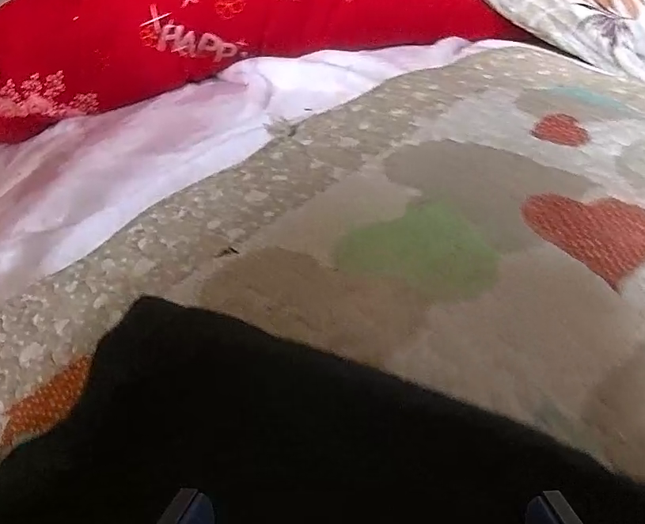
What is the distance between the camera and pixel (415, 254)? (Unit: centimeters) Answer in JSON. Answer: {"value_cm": 27.1}
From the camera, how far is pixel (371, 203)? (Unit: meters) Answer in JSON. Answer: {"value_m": 0.321}
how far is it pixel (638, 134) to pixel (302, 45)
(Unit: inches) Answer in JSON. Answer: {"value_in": 17.3}
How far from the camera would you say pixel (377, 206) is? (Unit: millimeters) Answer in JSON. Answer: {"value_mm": 316}
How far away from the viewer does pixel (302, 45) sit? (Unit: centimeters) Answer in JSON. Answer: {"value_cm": 62.1}
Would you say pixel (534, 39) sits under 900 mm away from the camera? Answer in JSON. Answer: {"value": true}
